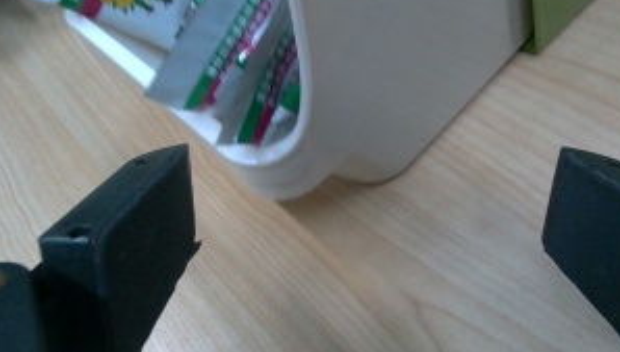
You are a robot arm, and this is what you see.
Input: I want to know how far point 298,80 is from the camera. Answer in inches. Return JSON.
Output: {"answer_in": 4.3}
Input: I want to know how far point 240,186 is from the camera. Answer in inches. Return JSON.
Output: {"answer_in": 7.1}
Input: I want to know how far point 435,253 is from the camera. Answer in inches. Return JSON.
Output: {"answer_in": 5.9}
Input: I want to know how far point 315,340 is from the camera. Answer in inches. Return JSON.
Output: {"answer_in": 5.5}
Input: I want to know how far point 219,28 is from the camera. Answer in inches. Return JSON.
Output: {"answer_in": 4.1}
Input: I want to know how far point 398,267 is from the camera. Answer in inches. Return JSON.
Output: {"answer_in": 5.8}
